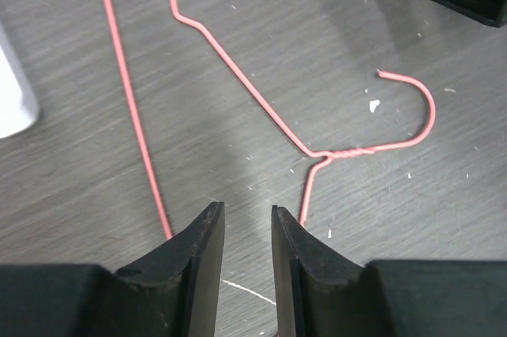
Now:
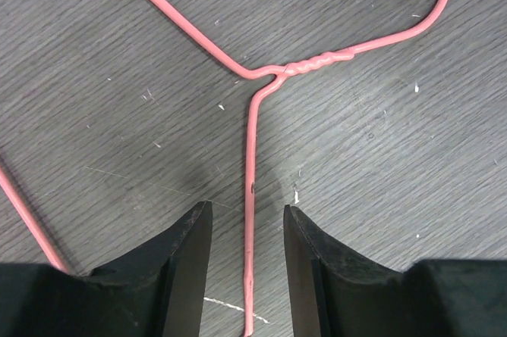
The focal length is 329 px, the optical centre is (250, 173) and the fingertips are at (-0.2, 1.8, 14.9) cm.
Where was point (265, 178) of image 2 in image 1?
[312, 218]
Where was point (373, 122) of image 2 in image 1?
[381, 192]
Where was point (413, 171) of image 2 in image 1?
[405, 227]
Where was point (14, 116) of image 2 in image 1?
[171, 158]
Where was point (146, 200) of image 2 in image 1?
[236, 221]
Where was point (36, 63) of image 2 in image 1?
[191, 131]
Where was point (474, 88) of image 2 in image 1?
[445, 180]
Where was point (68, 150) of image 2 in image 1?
[196, 183]
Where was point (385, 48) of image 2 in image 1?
[391, 150]
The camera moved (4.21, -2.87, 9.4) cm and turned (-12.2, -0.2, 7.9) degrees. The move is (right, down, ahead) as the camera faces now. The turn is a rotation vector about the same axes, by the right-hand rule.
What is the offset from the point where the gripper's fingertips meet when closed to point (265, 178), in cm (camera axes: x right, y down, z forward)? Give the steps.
In image 1: (312, 218)
Lens distortion: small
Corrected for the turn = (312, 218) rotated by (12.2, 0.2, -7.9) degrees = (314, 139)
Shift in x = 314 - 265 = 49 px
Pixels from centre = 314 - 250 = 64 px
Depth = (focal length * move right - pixels from centre * move ahead) / shift = (329 * 4.21 - 64 * 9.4) / 49 = (1385.09 - 601.6) / 49 = 783.49 / 49 = 16.0 cm
Right of the camera = (x - centre x) * depth / focal length = (265 - 250) * 16.0 / 329 = 0.7 cm
Down from the camera = (y - centre y) * depth / focal length = (178 - 173) * 16.0 / 329 = 0.2 cm
From the fingertips = (right, down, depth) - fingertips = (0.7, 0.2, 16.0) - (-0.2, 1.8, 14.9) = (0.9, -1.6, 1.1) cm
Between the fingers? no
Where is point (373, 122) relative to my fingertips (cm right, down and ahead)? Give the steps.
In image 1: (381, 192)
Lens distortion: small
Corrected for the turn = (381, 192) rotated by (12.2, 0.2, -7.9) degrees = (381, 103)
Shift in y = 103 - 122 = -19 px
Pixels from centre = 103 - 173 = -70 px
Depth = (focal length * move down - pixels from centre * move ahead) / shift = (329 * (-2.87) - (-70) * 9.4) / (-19) = (-944.23 - (-658)) / (-19) = -286.23 / (-19) = 15.1 cm
Right of the camera = (x - centre x) * depth / focal length = (373 - 250) * 15.1 / 329 = 5.6 cm
Down from the camera = (y - centre y) * depth / focal length = (122 - 173) * 15.1 / 329 = -2.3 cm
From the fingertips = (right, down, depth) - fingertips = (5.6, -2.3, 15.1) - (-0.2, 1.8, 14.9) = (5.8, -4.1, 0.2) cm
Between the fingers? no
